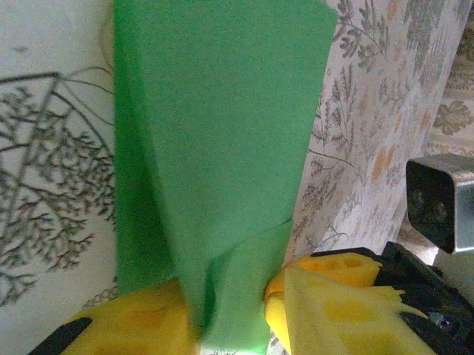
What lateral correction lines the TCP up with the paper at (222, 111)?
Answer:
left by 0.7 centimetres
At what distance from the camera does the paper at (222, 111) appear?
Answer:
9.1 centimetres
in gripper frame, up/down to the paper at (222, 111)?
Answer:
up by 5.1 centimetres
